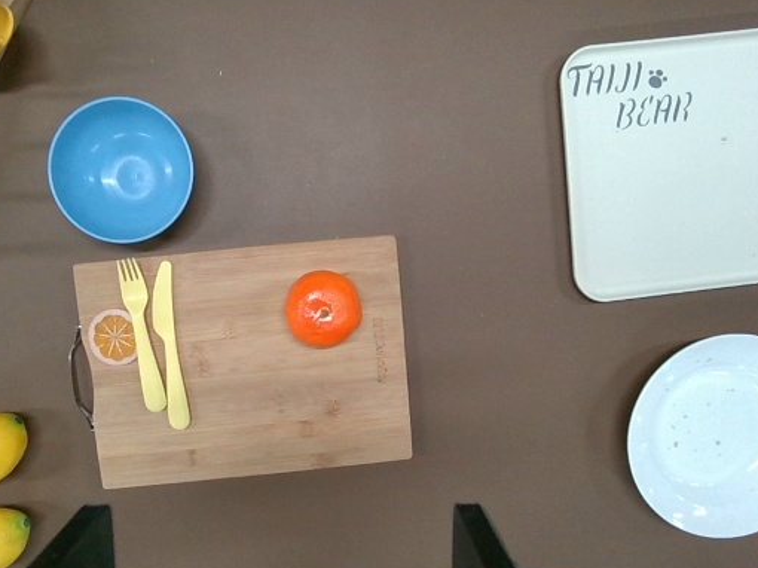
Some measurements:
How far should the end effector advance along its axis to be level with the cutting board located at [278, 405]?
17.0 inches
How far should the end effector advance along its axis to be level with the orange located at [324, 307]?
14.8 inches
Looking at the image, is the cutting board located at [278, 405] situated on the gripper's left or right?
left
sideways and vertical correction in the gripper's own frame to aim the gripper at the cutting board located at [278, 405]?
1.4 inches left, 3.4 inches down
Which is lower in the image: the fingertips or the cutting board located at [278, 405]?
the fingertips
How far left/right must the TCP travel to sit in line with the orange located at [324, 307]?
0.5 inches right
